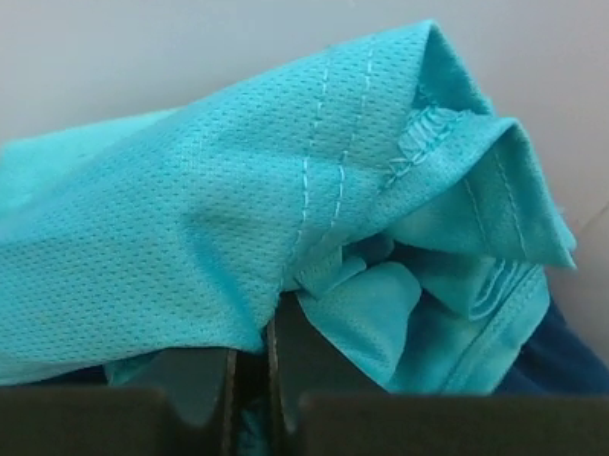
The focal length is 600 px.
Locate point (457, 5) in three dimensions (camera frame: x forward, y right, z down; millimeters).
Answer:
(183, 46, -68)

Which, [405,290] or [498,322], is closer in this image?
[405,290]

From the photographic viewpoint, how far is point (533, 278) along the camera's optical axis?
0.556ft

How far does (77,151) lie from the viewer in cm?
15.8

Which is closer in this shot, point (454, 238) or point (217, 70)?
point (454, 238)

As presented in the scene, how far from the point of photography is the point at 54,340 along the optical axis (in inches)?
4.01

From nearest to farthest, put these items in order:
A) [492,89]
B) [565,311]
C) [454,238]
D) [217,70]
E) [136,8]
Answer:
[454,238], [136,8], [217,70], [492,89], [565,311]

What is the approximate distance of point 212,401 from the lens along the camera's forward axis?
2.86 inches

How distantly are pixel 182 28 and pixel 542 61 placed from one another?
12.0 cm

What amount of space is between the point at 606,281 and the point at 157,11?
0.219m

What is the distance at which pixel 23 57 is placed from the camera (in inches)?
6.89

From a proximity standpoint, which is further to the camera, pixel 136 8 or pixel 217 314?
pixel 136 8

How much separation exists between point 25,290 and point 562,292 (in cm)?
25.6

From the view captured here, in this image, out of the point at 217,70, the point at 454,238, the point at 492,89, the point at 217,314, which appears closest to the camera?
the point at 217,314

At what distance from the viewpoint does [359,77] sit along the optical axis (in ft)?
0.346

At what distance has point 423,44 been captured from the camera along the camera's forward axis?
0.108 m

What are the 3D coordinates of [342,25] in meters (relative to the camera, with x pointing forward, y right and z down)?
(0.183, 0.011, -0.062)

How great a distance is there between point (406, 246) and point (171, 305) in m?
0.079

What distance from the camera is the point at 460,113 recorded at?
4.76 inches

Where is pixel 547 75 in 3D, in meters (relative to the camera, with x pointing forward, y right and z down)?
(0.210, 0.083, -0.053)

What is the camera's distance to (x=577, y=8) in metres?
0.190

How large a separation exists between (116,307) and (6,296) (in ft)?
0.079
